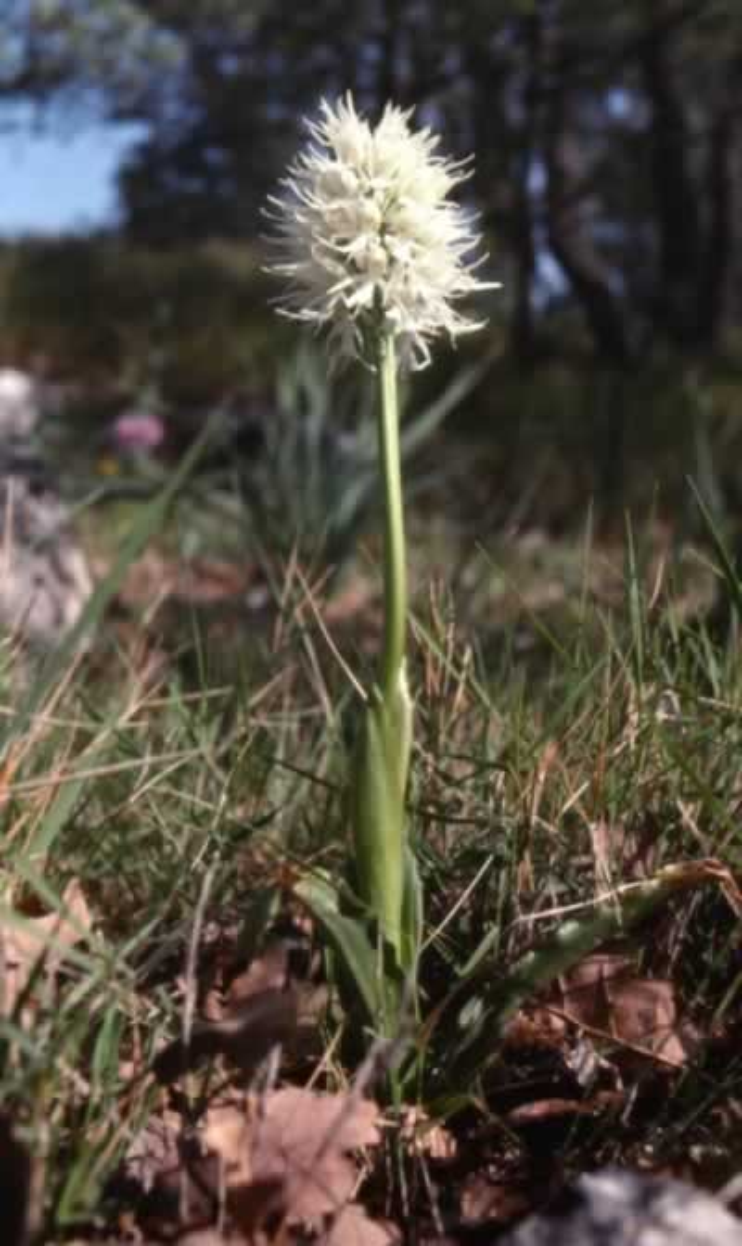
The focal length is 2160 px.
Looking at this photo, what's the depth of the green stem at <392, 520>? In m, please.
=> 0.529 m
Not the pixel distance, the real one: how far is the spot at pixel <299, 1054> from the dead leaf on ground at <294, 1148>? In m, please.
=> 0.054 m
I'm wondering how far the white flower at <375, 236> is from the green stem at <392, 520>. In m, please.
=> 0.069 m
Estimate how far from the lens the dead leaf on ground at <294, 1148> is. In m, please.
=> 0.502 m
